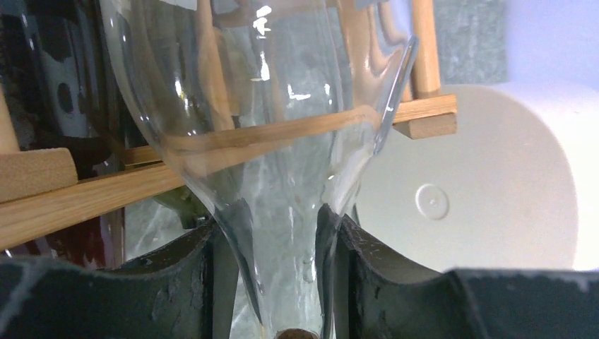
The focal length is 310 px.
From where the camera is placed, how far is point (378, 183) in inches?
14.32

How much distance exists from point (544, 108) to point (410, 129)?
16.3cm

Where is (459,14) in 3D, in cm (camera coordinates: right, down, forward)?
(29.5, -28.8, 55.4)

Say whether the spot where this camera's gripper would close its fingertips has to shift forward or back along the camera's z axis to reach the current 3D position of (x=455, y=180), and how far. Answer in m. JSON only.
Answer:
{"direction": "forward", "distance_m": 0.130}

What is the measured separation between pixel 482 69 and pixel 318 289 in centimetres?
65.5

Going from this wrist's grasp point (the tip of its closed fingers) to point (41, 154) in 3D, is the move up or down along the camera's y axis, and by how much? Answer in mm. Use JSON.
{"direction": "up", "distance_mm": 21}

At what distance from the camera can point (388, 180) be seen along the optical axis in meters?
0.348

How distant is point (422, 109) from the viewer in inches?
5.16

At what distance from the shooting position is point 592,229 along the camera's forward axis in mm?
210

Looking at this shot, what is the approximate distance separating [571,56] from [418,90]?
2.395 feet

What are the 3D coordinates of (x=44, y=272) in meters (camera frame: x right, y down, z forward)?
(-0.030, 0.012, 0.036)

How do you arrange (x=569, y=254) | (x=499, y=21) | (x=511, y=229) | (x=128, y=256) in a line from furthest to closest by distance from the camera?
(x=499, y=21) → (x=128, y=256) → (x=511, y=229) → (x=569, y=254)

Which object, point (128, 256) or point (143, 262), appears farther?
point (128, 256)

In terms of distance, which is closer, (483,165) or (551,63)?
(483,165)

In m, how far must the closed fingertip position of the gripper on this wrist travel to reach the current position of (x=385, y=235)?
0.252

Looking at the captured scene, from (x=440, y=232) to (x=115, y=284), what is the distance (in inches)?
12.18

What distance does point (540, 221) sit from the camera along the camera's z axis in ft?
0.742

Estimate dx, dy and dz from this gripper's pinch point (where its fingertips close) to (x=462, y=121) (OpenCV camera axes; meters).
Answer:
(0.148, -0.061, 0.114)

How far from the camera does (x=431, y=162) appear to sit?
0.298m

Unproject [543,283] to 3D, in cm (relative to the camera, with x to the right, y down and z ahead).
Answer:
(2.7, 1.2, 3.3)

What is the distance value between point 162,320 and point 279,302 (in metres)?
0.061

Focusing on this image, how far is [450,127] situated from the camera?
13.3 centimetres

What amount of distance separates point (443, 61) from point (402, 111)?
18.90 inches

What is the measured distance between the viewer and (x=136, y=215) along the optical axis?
278 millimetres

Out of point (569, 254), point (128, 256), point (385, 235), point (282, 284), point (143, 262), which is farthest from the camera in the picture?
point (385, 235)

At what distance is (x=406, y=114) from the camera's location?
13.2 cm
